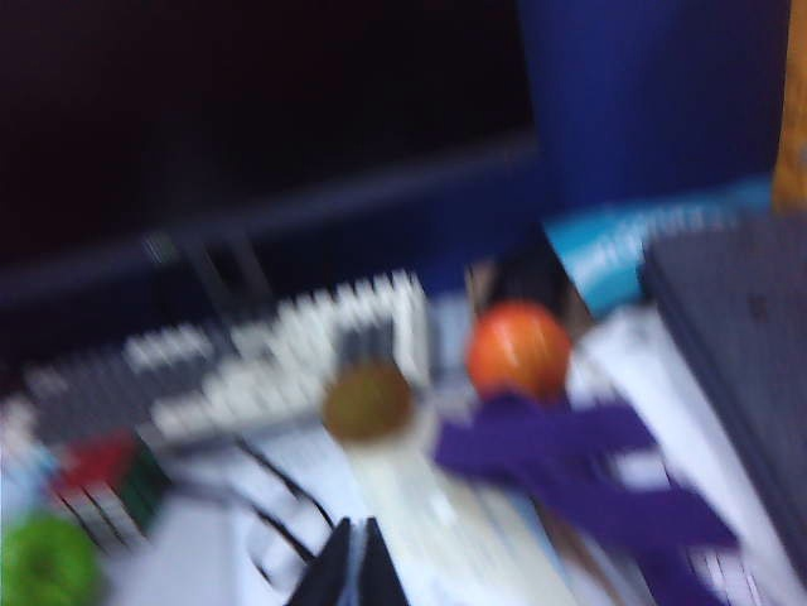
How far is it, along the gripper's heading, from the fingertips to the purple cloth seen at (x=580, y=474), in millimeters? 153 mm.
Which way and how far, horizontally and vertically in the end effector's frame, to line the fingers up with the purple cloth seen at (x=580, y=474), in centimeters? 9.6 cm right, 15.7 cm down.
